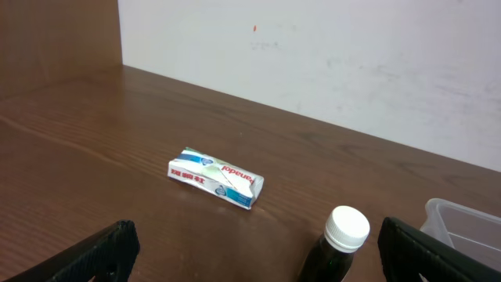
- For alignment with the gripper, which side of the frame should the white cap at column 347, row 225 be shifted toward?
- left
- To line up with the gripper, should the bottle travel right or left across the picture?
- left
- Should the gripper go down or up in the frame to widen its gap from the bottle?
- up
